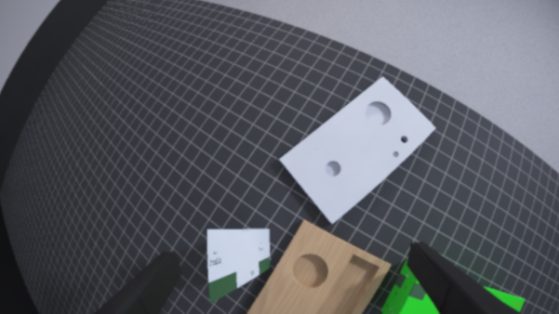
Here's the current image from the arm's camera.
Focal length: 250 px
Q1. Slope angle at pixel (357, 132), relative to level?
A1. 0°.

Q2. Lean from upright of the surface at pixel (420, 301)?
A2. 90°.

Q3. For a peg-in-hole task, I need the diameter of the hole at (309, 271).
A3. 38 millimetres.

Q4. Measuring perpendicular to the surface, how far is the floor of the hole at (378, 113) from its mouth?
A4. 7 millimetres.

